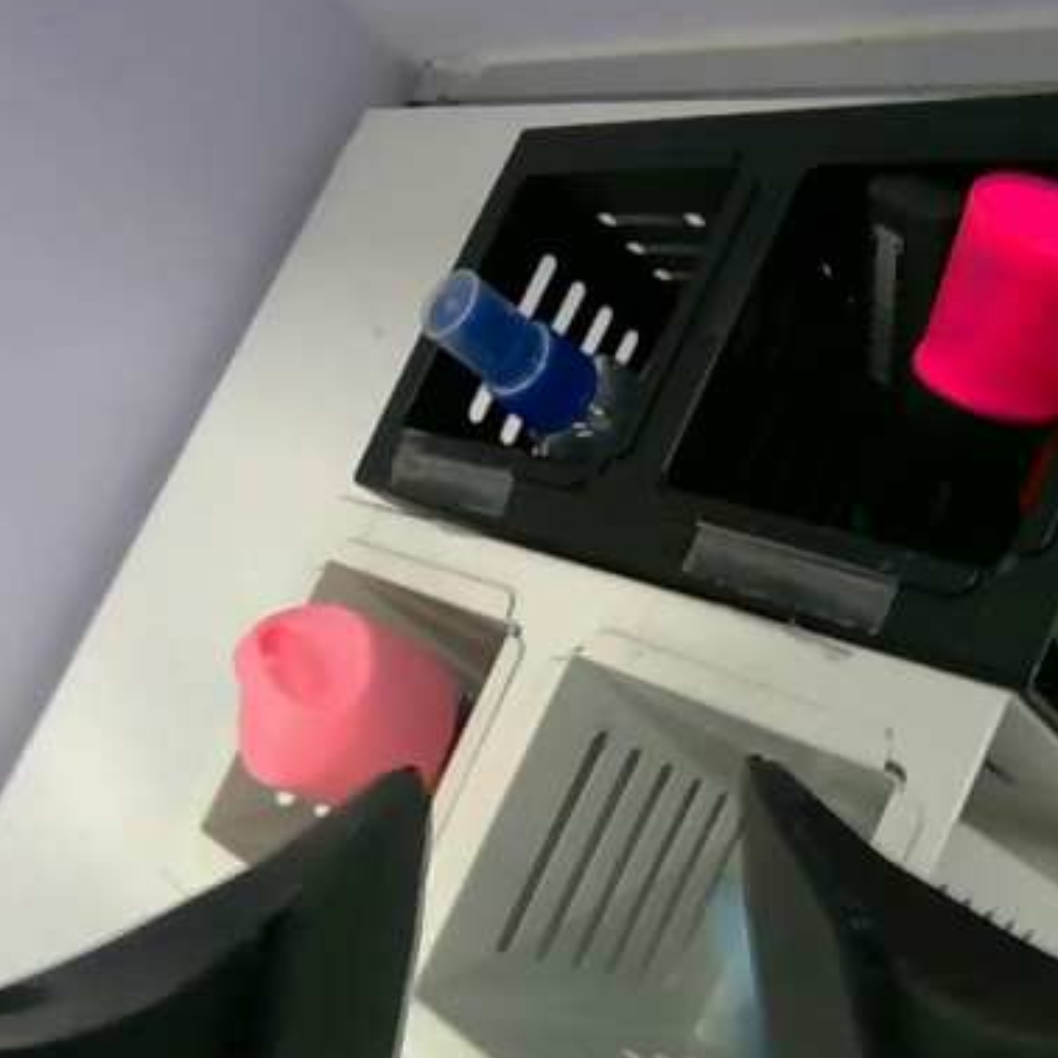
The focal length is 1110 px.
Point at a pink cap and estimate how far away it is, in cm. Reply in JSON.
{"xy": [342, 701], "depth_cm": 22.6}
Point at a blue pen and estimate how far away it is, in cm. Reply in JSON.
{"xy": [519, 354], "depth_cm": 24.8}
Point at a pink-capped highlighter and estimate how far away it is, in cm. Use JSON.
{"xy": [1014, 286], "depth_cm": 16.4}
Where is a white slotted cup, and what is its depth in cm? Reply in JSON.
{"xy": [617, 905], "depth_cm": 24.6}
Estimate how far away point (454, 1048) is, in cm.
20.4
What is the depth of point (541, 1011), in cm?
23.5
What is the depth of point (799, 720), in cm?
18.5
